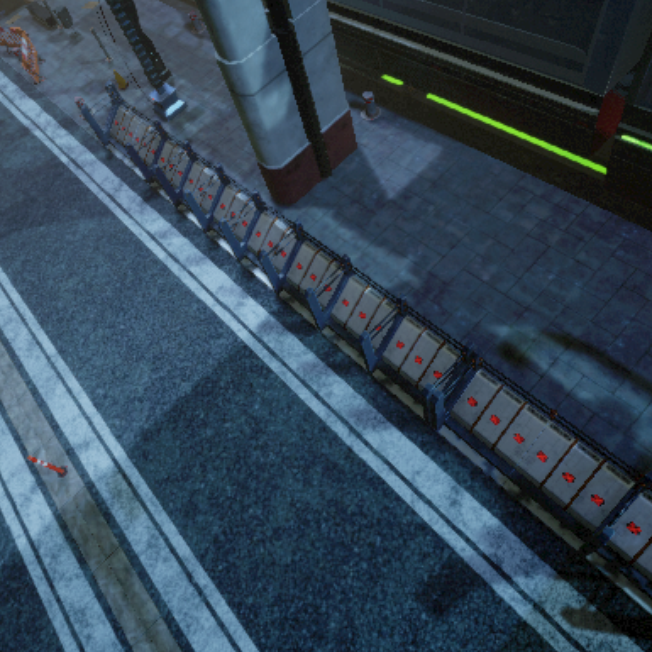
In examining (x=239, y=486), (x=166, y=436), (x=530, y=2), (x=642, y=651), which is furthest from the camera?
(x=530, y=2)

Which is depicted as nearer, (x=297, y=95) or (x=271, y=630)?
(x=271, y=630)

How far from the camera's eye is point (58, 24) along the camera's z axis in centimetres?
1687

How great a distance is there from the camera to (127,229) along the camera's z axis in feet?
39.1

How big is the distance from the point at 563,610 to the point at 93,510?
6.95m

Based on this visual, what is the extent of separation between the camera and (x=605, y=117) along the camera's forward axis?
8.90m

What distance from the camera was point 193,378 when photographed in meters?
9.89

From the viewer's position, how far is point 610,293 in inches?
363

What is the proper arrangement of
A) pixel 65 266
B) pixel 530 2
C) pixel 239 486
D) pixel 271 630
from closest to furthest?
pixel 271 630 < pixel 239 486 < pixel 530 2 < pixel 65 266

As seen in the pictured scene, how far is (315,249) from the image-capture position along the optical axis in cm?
977

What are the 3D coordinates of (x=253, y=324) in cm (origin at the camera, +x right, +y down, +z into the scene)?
(-141, -8, 1017)

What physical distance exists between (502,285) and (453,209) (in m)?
1.87

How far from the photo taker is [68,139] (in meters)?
13.9

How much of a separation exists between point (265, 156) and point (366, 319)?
3690 millimetres

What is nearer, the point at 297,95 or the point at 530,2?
the point at 297,95

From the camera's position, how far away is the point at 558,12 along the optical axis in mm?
9705

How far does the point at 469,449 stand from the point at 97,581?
602 cm

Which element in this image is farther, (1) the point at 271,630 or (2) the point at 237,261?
(2) the point at 237,261

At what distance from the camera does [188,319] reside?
1049 cm

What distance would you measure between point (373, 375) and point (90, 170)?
30.3ft

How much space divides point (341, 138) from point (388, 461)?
6374 mm

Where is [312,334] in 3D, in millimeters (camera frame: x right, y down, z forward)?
(-285, 96, 9849)

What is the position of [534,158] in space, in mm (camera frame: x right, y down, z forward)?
(4502, -3732, 11984)
